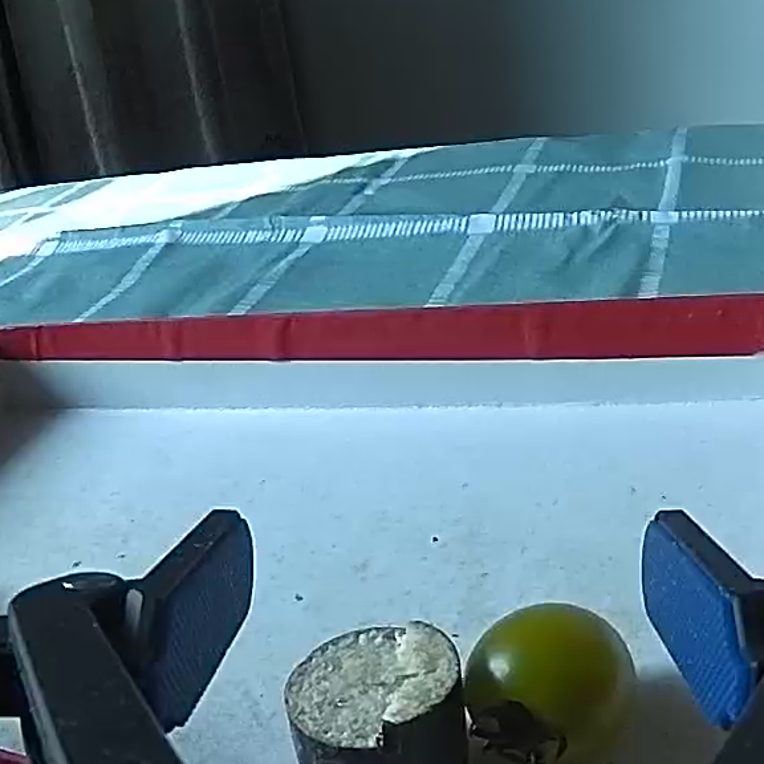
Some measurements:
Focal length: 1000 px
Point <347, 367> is 1.7 cm above the tabletop.
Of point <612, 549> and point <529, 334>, point <529, 334> is higher.
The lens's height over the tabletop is 16.1 cm.
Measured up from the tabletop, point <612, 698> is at 2.1 cm.
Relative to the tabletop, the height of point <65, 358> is 2.1 cm.
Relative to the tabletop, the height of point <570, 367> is 1.5 cm.
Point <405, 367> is 1.7 cm above the tabletop.
